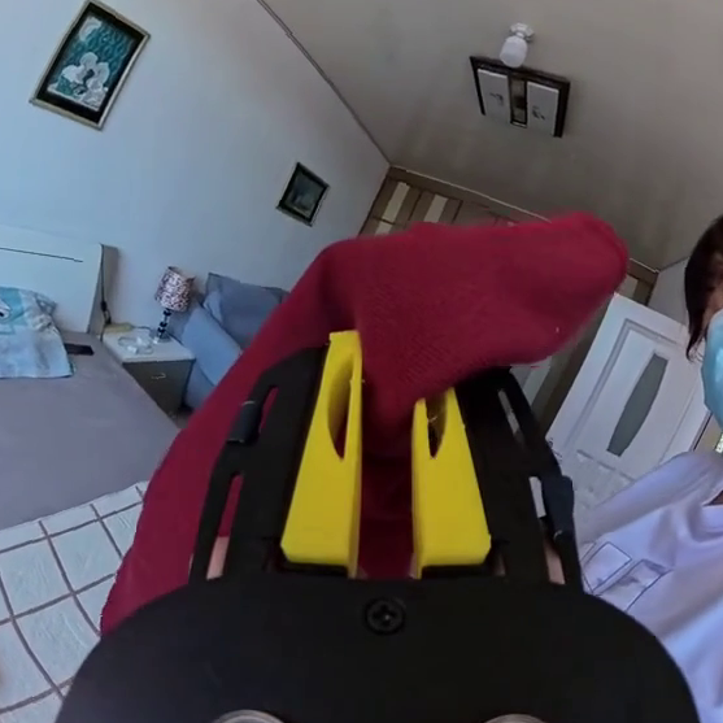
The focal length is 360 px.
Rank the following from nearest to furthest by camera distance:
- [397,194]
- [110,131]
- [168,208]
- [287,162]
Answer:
[110,131], [168,208], [287,162], [397,194]

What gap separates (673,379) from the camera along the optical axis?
5.926 ft

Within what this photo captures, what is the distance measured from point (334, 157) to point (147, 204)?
2215 millimetres

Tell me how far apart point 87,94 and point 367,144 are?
3.297 m

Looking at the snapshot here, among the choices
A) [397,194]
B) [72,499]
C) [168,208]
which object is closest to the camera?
[72,499]

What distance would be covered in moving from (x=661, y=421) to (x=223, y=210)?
3.516m

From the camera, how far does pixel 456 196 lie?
14.181ft

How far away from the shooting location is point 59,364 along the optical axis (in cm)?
141.7

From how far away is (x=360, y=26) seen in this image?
189.2 centimetres

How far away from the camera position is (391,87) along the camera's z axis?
2623mm

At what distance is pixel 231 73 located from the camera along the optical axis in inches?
78.85

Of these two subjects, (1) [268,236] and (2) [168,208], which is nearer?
(2) [168,208]

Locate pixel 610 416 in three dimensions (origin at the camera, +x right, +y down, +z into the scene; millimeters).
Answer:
(1634, 382, 2044)

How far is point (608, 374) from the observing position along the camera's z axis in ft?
6.809

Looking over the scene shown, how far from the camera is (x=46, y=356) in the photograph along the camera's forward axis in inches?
53.58

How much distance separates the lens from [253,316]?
3.095 m

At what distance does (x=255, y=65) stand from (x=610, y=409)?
11.681 ft

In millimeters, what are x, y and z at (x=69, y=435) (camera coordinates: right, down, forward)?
(-1130, 305, 1126)

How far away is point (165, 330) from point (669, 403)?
140.01 inches

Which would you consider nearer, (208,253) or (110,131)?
(110,131)

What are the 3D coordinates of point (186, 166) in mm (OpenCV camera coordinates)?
(-1246, -1348, 2148)

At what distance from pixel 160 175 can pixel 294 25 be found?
1.591m

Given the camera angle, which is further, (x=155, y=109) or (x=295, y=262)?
(x=295, y=262)
